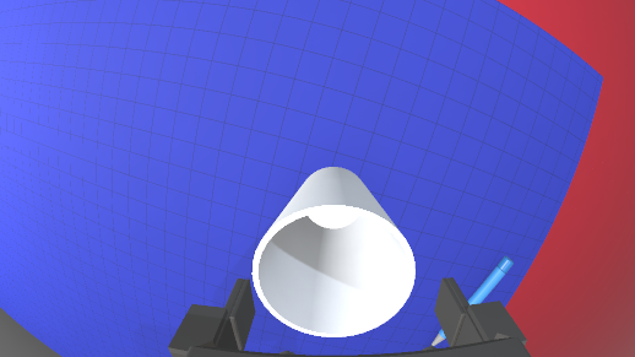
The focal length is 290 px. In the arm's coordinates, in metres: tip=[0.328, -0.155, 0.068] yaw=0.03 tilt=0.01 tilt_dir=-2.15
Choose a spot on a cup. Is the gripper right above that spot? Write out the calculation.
Cup: at (334, 259)
Where the gripper would land: (340, 195)
Offset right in the image ≈ -0.005 m
Offset up in the image ≈ -0.034 m
Image right, in the arm's axes = (cos(yaw), sin(yaw)) = (cos(0.03), sin(0.03)) = (1.000, 0.030)
Image up, in the arm's axes = (-sin(yaw), cos(yaw)) = (-0.030, 1.000)
Move = offset right × image right + offset up × image up = -0.005 × (1.000, 0.030) + (-0.034) × (-0.030, 1.000) = (-0.004, -0.034) m
Target = tip + move = (0.328, -0.155) + (-0.004, -0.034) = (0.324, -0.189) m
Distance to move = √((-0.004)² + (-0.034)²) = 0.034 m
Lined up (within 0.02 m)? 0.034 ≥ 0.02, so no
